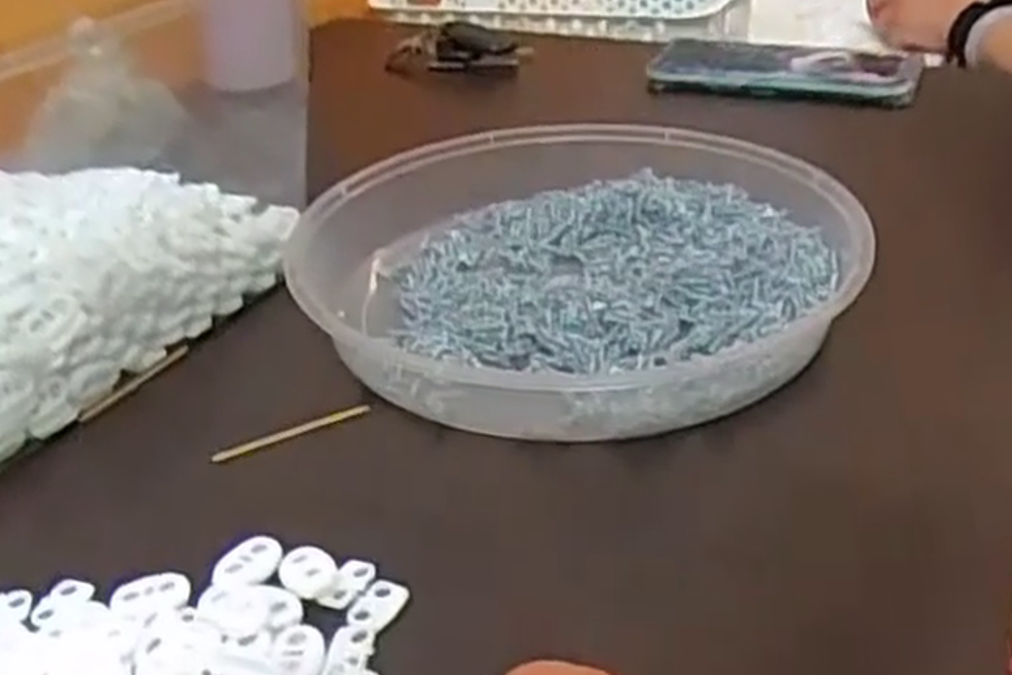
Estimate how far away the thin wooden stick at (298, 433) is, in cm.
41.7
